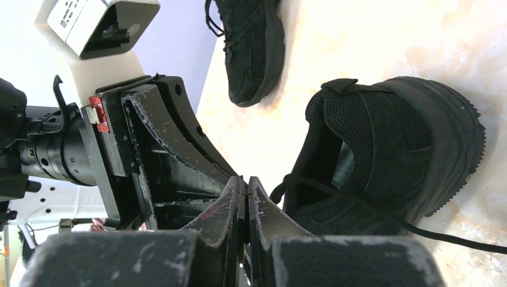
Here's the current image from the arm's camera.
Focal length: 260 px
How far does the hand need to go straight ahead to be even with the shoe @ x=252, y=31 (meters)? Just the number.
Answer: 0.295
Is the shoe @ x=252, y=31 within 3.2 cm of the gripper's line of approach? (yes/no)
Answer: No
